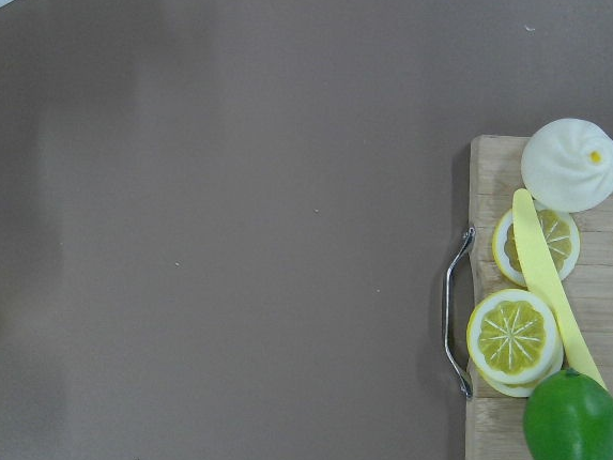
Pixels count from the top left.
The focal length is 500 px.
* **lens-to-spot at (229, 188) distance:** 13.1in
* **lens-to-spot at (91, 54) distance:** 13.0in
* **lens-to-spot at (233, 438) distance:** 12.8in
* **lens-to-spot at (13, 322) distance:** 12.5in
